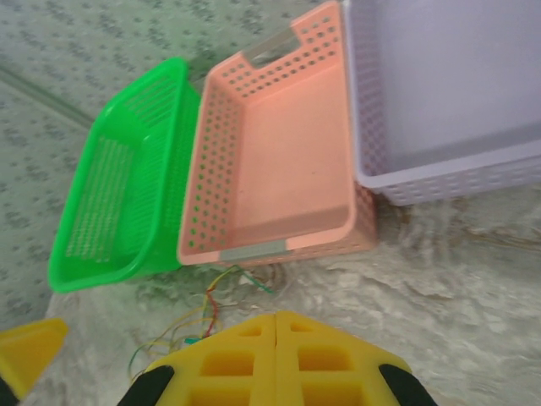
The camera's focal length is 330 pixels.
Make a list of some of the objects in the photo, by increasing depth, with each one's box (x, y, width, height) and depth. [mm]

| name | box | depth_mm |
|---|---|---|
| lavender plastic basket | [344, 0, 197, 206] | 342 |
| pink plastic basket | [178, 1, 199, 264] | 441 |
| green plastic basket | [49, 58, 151, 234] | 616 |

